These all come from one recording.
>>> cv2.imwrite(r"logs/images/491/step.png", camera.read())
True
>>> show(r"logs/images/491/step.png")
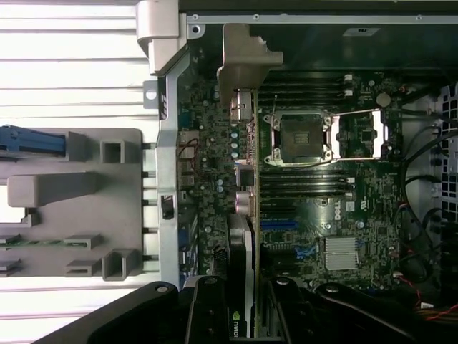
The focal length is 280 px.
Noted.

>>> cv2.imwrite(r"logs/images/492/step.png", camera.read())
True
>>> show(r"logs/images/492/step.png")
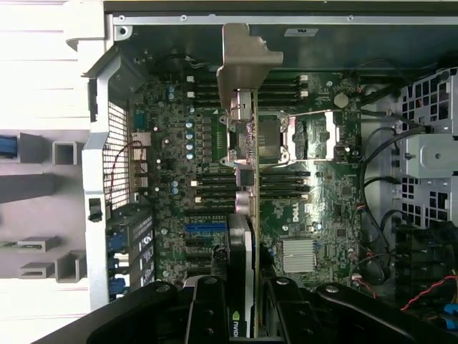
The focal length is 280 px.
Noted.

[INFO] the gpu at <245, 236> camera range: 13.3 centimetres
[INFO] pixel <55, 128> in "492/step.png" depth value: 39.1 centimetres
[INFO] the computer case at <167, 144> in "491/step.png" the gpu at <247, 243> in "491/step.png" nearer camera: the gpu
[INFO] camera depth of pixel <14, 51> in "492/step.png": 38.7 centimetres
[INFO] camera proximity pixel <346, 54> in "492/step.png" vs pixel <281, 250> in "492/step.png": pixel <346, 54> in "492/step.png"
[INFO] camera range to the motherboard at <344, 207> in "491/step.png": 38.9 centimetres
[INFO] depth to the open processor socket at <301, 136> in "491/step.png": 38.2 centimetres
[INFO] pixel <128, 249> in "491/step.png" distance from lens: 39.5 centimetres
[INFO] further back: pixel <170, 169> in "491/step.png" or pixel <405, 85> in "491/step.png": pixel <405, 85> in "491/step.png"
